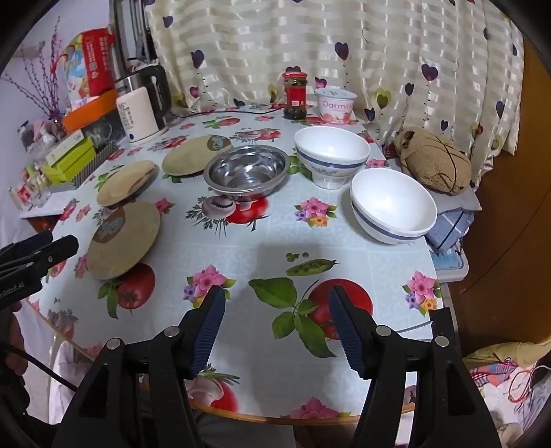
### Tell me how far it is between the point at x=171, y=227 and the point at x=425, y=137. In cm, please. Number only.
72.4

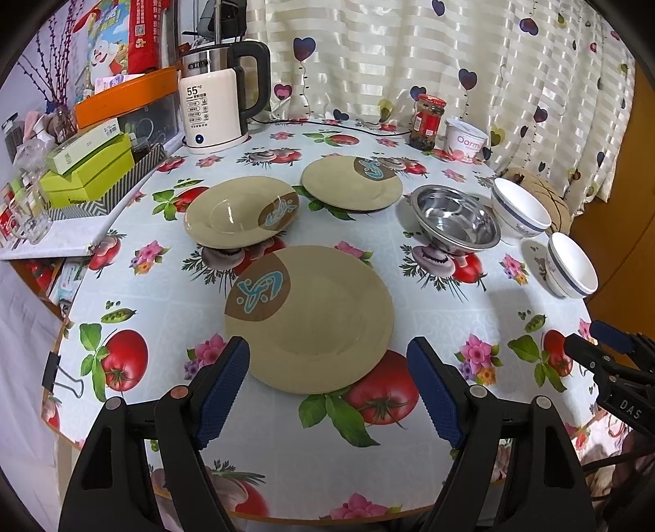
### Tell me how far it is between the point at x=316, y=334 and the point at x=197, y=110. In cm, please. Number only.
46.5

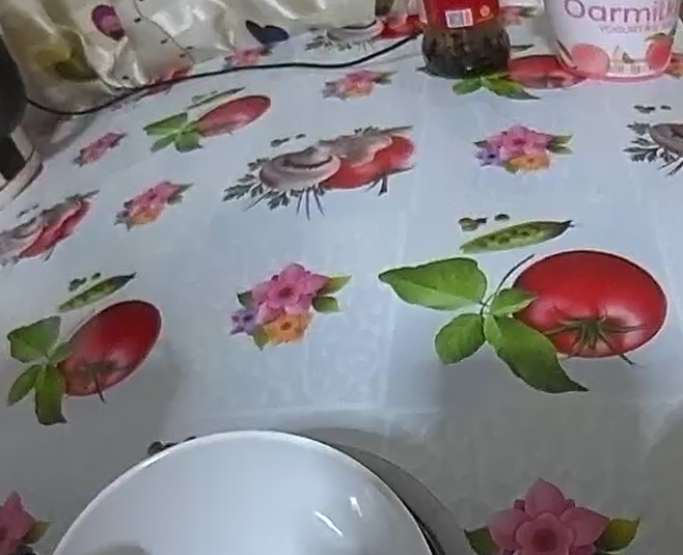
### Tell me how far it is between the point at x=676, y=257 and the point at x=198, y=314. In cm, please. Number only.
23.4

